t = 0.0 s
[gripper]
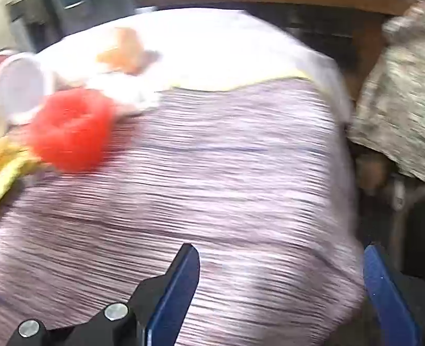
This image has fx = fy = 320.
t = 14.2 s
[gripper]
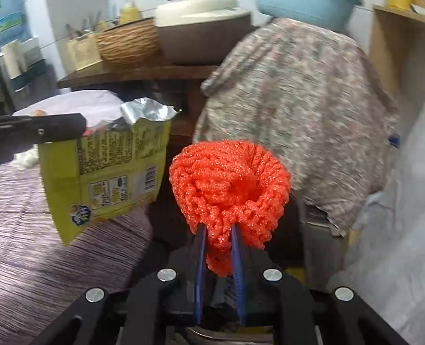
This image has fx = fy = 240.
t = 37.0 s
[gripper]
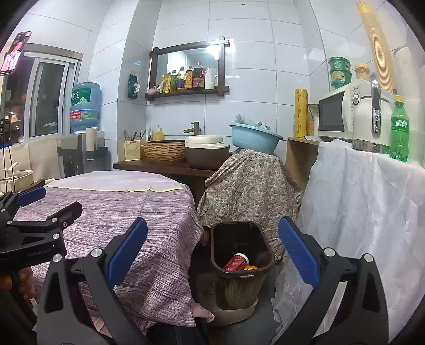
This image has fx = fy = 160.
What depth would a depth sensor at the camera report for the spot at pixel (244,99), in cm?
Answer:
Looks like 119.0 centimeters.
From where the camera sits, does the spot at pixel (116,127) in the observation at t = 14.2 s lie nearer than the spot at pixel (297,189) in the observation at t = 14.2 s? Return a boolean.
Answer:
true
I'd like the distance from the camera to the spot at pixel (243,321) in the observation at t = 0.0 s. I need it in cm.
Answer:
Looks like 14.6 centimeters.
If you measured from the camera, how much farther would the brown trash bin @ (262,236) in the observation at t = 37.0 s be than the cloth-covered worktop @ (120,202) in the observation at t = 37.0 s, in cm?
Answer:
Just about 10.0 centimeters.
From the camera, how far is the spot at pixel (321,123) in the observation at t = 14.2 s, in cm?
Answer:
Its depth is about 53.8 centimeters.
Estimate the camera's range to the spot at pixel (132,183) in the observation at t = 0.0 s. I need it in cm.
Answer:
23.5 centimeters, roughly.
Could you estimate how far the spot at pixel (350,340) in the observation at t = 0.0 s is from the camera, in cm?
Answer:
Roughly 48.6 centimeters.
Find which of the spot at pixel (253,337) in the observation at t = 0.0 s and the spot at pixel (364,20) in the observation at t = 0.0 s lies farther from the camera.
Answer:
Probably the spot at pixel (364,20) in the observation at t = 0.0 s.
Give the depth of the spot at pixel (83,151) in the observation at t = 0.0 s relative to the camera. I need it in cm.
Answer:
It's 24.3 centimeters away.
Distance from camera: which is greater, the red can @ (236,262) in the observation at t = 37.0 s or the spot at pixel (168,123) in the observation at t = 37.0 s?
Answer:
Looks like the spot at pixel (168,123) in the observation at t = 37.0 s.
